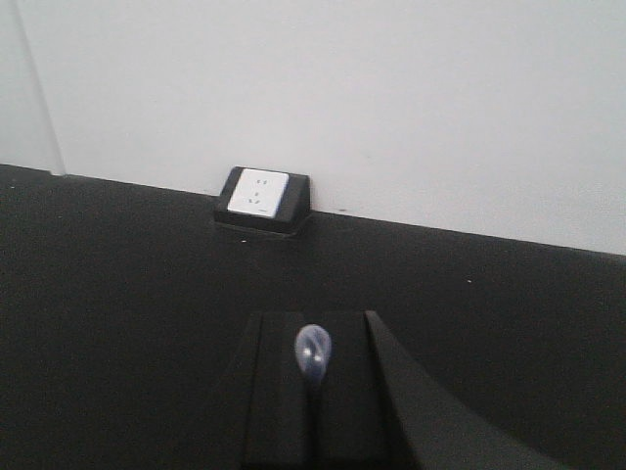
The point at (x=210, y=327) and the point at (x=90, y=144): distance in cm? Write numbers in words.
fifty-six centimetres
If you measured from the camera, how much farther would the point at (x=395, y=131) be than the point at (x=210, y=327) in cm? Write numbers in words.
fourteen centimetres
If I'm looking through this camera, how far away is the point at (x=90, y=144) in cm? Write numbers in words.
ninety-five centimetres
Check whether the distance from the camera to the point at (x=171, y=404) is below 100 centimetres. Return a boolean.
true
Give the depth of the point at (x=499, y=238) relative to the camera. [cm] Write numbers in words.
seventy-four centimetres
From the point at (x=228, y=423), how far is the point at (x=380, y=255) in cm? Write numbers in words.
sixty-four centimetres
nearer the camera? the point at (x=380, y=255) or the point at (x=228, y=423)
the point at (x=228, y=423)
